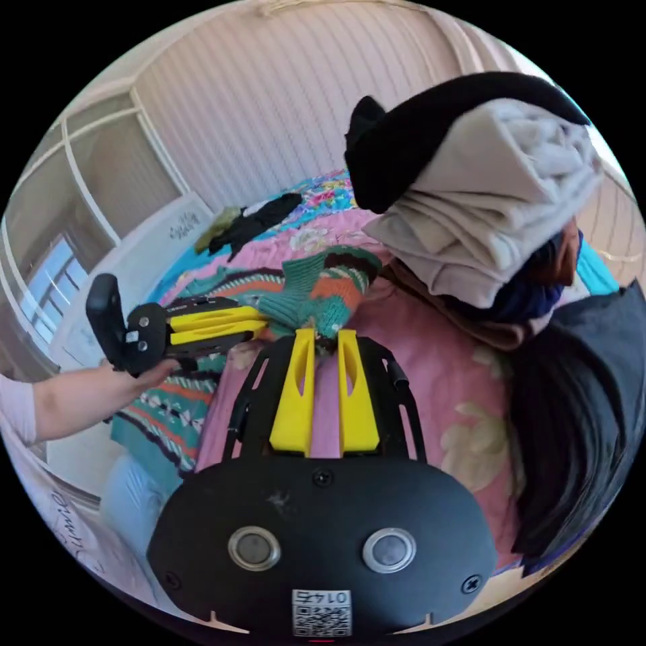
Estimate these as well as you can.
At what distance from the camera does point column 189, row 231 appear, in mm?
1420 mm

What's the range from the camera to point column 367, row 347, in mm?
100 mm

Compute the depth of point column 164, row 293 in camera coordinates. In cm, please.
99.9 cm

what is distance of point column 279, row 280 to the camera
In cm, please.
47.3 cm

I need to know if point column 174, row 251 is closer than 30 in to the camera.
no

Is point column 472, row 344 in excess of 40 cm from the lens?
no

